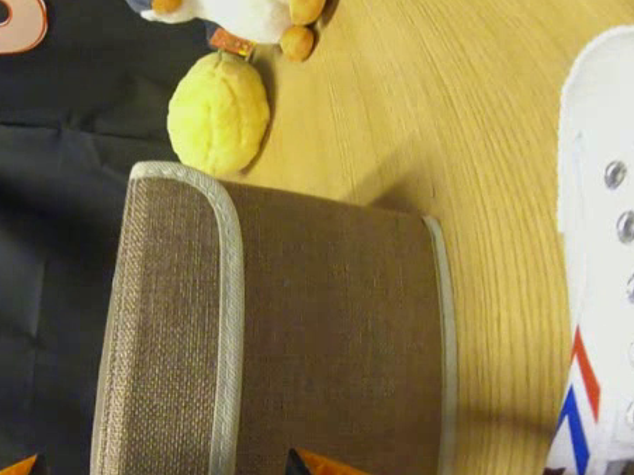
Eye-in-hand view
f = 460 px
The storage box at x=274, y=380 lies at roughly 18.7 centimeters from the camera.
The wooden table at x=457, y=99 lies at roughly 27.2 centimeters from the camera.
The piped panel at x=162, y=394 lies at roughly 14.2 centimeters from the camera.
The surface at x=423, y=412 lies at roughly 22.4 centimeters from the camera.
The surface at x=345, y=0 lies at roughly 40.7 centimeters from the camera.
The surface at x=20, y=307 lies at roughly 85.6 centimeters from the camera.
